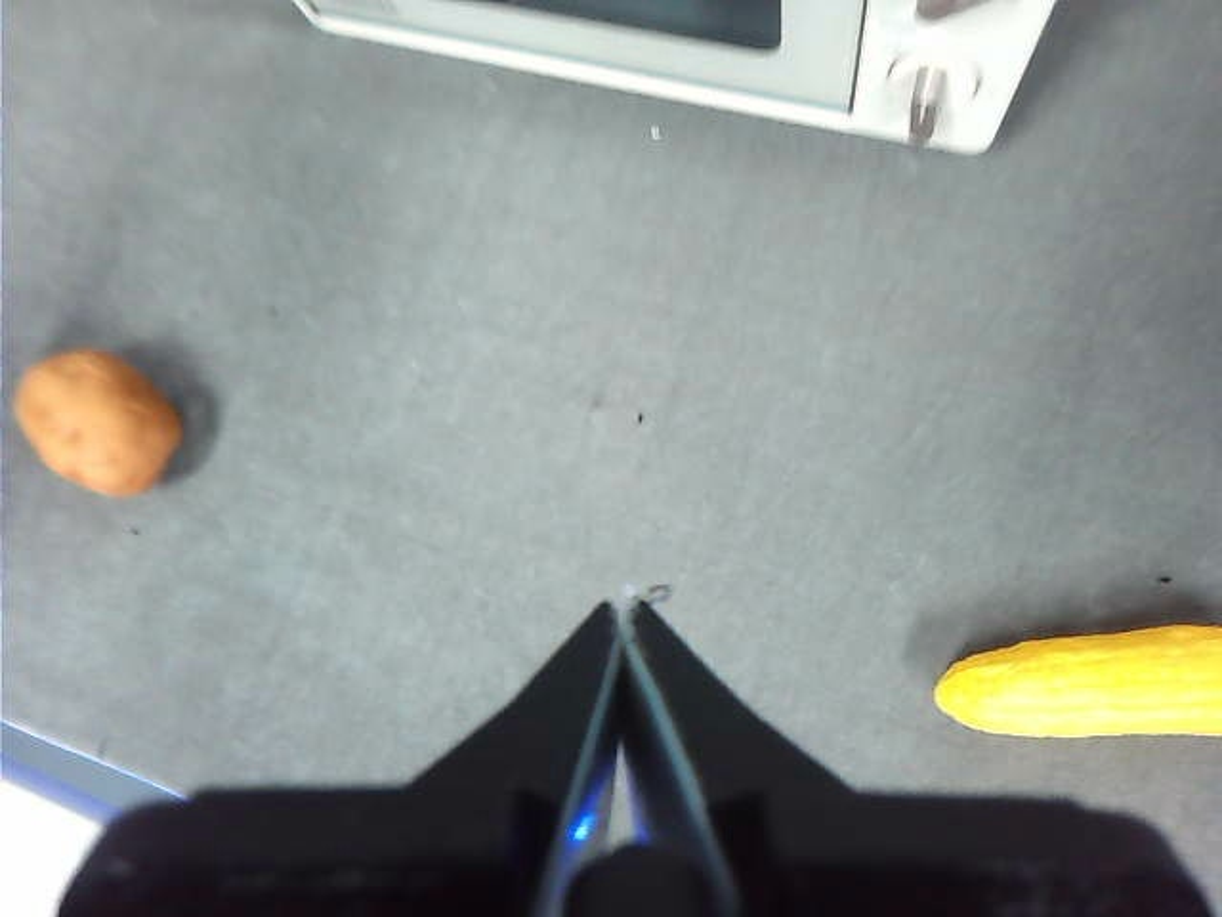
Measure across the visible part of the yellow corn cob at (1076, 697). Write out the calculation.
True size: about 4.0 cm
Edge pixels: (1076, 636), (1077, 737)
Apparent size = sqrt((1077 - 1076)^2 + (737 - 636)^2) = 101 px
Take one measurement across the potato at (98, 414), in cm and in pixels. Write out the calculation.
True size: about 6.6 cm
Edge pixels: (63, 478), (129, 361)
Apparent size = sqrt((129 - 63)^2 + (478 - 361)^2) = 134 px
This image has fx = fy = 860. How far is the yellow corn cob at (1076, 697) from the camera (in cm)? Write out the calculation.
Distance from the camera = focal length * true size / apparent size = 860 * 4.0 / 101 = 34.1 cm
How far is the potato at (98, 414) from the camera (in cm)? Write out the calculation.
Distance from the camera = focal length * true size / apparent size = 860 * 6.6 / 134 = 42.4 cm
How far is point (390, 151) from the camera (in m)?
0.480
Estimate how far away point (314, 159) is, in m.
0.486
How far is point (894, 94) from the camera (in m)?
0.372
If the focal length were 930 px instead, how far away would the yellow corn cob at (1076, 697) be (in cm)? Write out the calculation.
Distance from the camera = focal length * true size / apparent size = 930 * 4.0 / 101 = 36.8 cm
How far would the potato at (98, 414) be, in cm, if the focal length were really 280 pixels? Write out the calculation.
Distance from the camera = focal length * true size / apparent size = 280 * 6.6 / 134 = 13.8 cm
